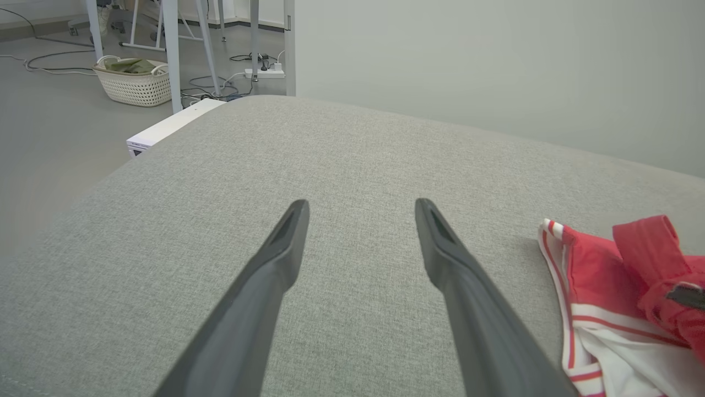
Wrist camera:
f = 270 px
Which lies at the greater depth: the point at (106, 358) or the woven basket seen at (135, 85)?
woven basket seen at (135, 85)

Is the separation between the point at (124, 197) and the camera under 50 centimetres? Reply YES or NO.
YES

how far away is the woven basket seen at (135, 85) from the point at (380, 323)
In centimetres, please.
143.1

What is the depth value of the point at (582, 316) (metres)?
0.190

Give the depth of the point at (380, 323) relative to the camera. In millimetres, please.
192

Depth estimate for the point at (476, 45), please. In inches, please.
23.6

